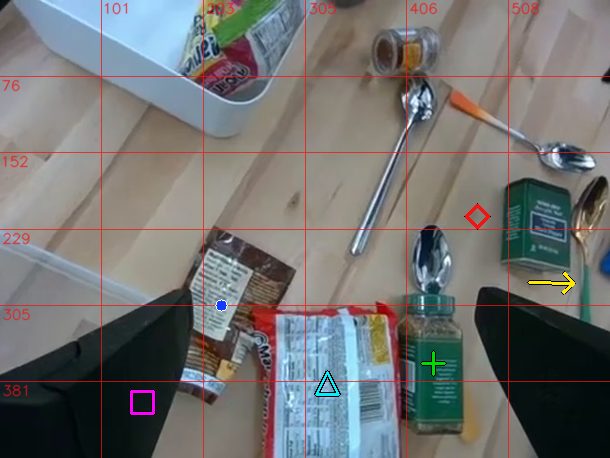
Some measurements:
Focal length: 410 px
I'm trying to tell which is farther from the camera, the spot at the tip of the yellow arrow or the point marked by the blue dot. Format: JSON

{"value": "spot at the tip of the yellow arrow"}

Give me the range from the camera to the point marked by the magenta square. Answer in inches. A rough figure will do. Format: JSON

{"value_in": 3}

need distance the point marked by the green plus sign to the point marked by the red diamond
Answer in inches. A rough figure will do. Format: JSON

{"value_in": 6}

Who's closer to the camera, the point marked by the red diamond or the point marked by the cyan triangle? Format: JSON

{"value": "point marked by the cyan triangle"}

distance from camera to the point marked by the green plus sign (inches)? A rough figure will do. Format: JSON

{"value_in": 13}

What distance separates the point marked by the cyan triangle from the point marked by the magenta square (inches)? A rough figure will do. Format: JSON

{"value_in": 10}

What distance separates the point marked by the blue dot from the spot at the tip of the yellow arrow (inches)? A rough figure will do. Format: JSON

{"value_in": 14}

